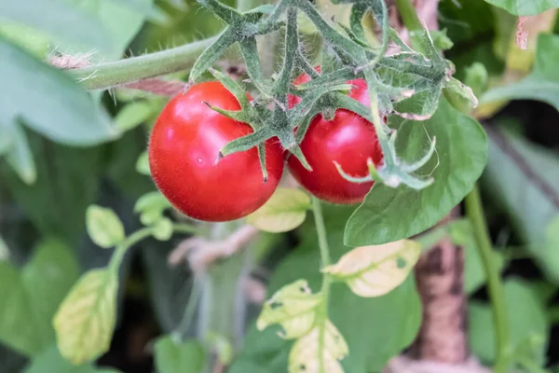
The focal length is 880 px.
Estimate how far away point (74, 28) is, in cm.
16.4
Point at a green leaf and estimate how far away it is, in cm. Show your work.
Position in the image: (428, 200)
Opposite edges: (362, 245), (474, 120)
Size in the image = √((474 - 362)² + (245 - 120)²) = 168 px
Physical size ≈ 4.5 cm
Distance = focal length · physical size / size in the image = 880 · 4.5 / 168 = 23.6 cm
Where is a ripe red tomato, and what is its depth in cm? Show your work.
Position in the image: (198, 155)
Opposite edges: (169, 103), (249, 213)
Size in the image = √((249 - 169)² + (213 - 103)²) = 136 px
Physical size ≈ 3.5 cm
Distance = focal length · physical size / size in the image = 880 · 3.5 / 136 = 22.6 cm
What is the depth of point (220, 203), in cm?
22.8
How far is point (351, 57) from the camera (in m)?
0.21
